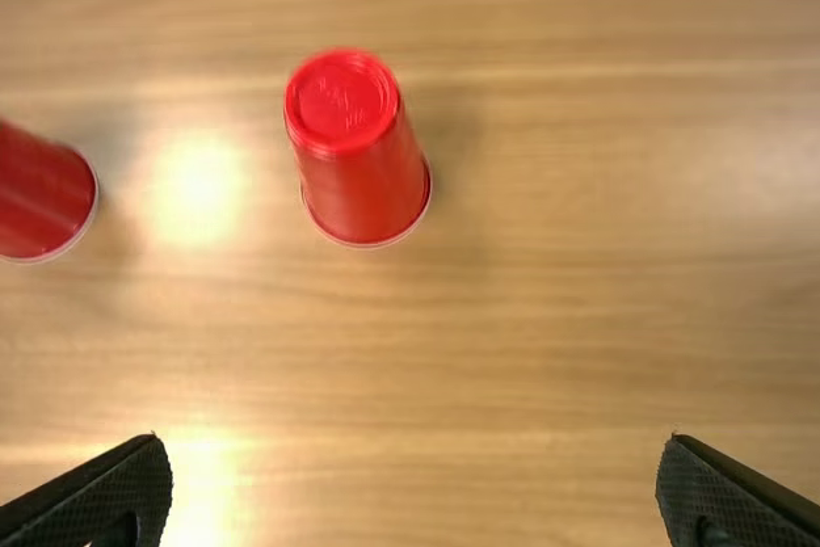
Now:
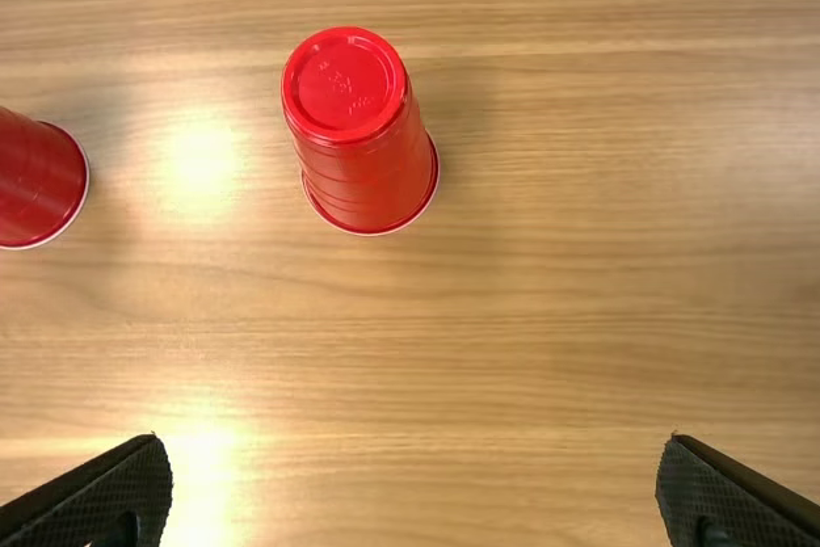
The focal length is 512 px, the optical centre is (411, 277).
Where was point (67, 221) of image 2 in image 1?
[75, 235]
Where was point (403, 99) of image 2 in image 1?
[396, 114]
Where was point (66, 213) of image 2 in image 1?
[74, 227]
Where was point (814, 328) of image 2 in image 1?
[792, 332]
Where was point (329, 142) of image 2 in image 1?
[327, 152]
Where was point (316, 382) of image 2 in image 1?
[314, 388]
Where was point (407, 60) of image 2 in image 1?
[401, 83]
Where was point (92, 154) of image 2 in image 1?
[102, 173]
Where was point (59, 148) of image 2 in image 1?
[70, 167]
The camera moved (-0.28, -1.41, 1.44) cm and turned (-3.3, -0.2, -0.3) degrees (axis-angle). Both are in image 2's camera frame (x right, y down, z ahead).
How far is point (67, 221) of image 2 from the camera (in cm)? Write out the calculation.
Same point in image 1: (75, 235)
Lens distortion: small
With the camera's turn undone = (75, 235) rotated by (3.3, 0.2, 0.3) degrees = (76, 204)
Shift in y = 204 - 221 = -17 px
Pixels from centre = 204 - 277 = -73 px
Depth = (focal length * move down - pixels from centre * move ahead) / shift = (512 * (-1.41) - (-73) * 1.44) / (-17) = (-721.92 - (-105.12)) / (-17) = -616.8 / (-17) = 36.3 cm
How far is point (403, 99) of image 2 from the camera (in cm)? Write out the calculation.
Same point in image 1: (396, 114)
Lens distortion: small
With the camera's turn undone = (396, 114) rotated by (3.3, 0.2, 0.3) degrees = (398, 81)
Shift in y = 81 - 99 = -18 px
Pixels from centre = 81 - 277 = -196 px
Depth = (focal length * move down - pixels from centre * move ahead) / shift = (512 * (-1.41) - (-196) * 1.44) / (-18) = (-721.92 - (-282.24)) / (-18) = -439.68 / (-18) = 24.4 cm
